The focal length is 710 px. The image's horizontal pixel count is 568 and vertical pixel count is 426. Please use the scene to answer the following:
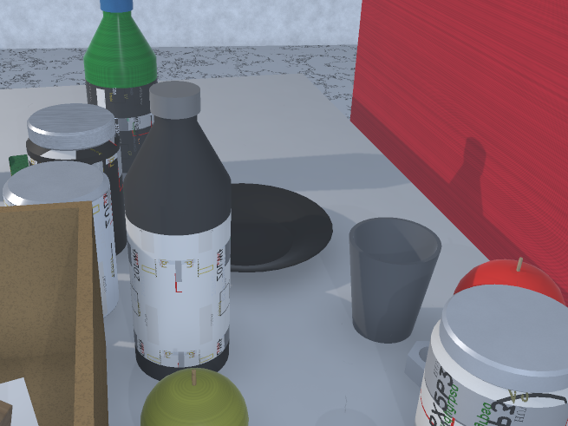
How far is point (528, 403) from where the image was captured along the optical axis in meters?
0.38

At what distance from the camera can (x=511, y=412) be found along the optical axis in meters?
0.38

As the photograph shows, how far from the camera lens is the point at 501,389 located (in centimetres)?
37.8

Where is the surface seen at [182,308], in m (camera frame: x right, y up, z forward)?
(-0.066, -0.062, 0.458)

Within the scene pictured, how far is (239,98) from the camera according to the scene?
0.99 metres

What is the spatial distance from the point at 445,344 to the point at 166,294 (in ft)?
0.57

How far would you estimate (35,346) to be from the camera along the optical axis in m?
0.50

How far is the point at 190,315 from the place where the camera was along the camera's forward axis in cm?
46.2

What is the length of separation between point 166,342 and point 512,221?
0.45m

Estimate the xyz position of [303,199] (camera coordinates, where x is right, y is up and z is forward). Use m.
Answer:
(0.019, 0.013, 0.695)

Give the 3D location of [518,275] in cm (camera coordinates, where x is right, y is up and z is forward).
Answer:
(16.2, -4.3, 49.6)

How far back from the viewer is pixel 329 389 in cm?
49.2

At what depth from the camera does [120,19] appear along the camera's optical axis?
25.93 inches

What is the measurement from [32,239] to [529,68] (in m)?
0.51

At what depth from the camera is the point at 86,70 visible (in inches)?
26.56
